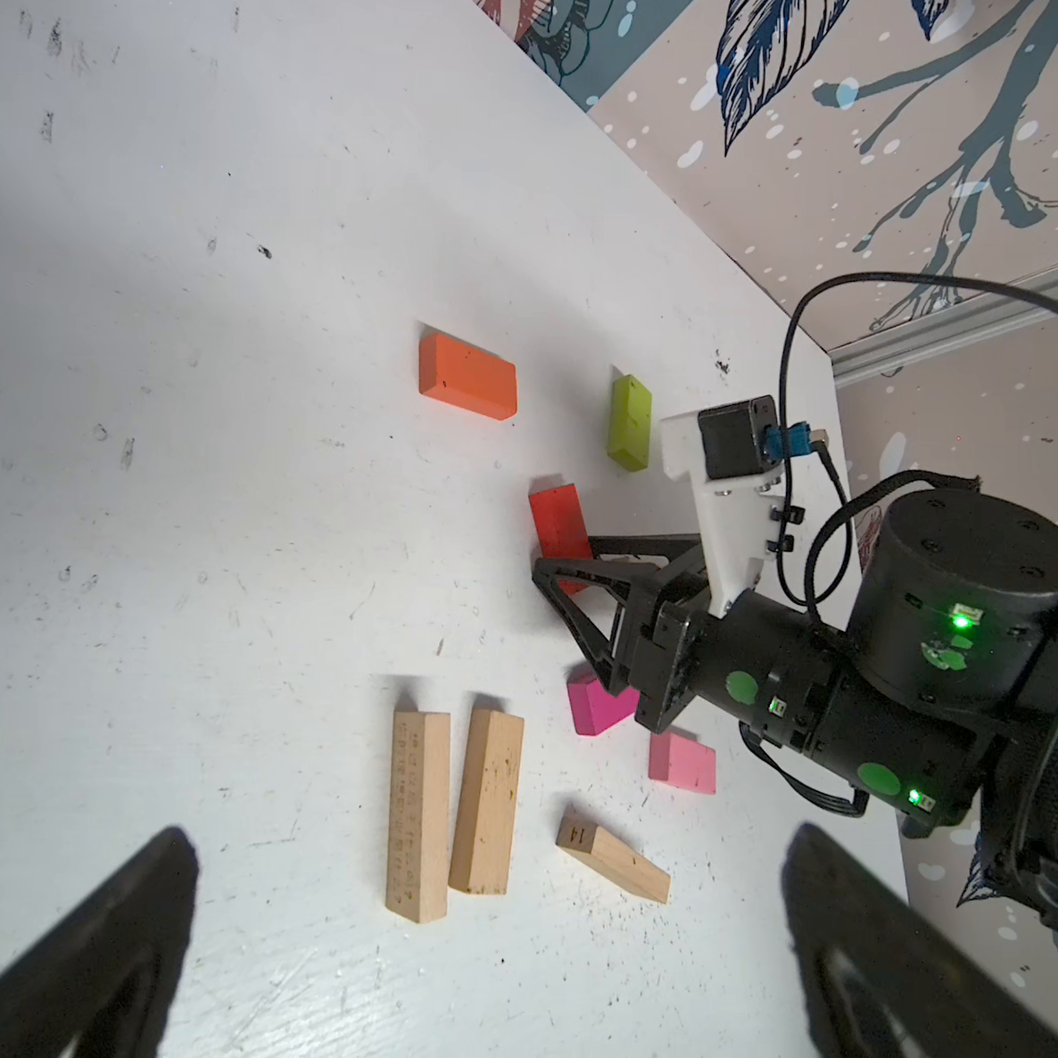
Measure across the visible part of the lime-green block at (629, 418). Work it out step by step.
True size ≈ 6.6 cm
Edges: (627, 468), (632, 376)
Size in the image = √((632 - 627)² + (468 - 376)²) = 92 px
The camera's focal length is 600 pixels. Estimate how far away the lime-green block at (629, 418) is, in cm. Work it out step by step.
Depth = focal length × true size / size in the image = 600 × 6.6 / 92 = 43.0 cm
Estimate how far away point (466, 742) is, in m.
0.301
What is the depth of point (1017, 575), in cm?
19.7
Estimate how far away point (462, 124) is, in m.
0.388
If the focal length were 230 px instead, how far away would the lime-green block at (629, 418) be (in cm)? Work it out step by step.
Depth = focal length × true size / size in the image = 230 × 6.6 / 92 = 16.5 cm
